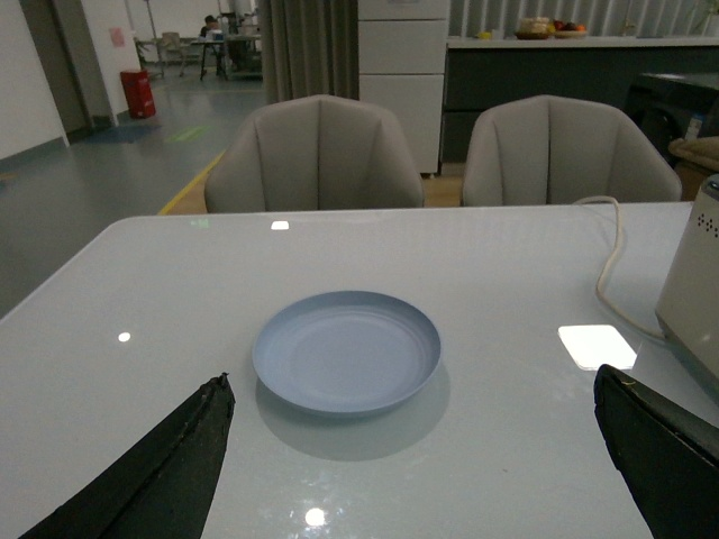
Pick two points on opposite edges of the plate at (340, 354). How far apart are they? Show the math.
Actual size ≈ 19.2 cm
Edge pixels: (253, 353), (439, 353)
Size in pixels = 439 - 253 = 186 px
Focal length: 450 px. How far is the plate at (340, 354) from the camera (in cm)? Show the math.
Depth = focal length × actual size / size in pixels = 450 × 19.2 / 186 = 46.5 cm
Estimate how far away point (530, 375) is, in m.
0.459
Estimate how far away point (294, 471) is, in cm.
37.0
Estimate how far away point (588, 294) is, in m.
0.591
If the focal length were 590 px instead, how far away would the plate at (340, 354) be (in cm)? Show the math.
Depth = focal length × actual size / size in pixels = 590 × 19.2 / 186 = 60.9 cm
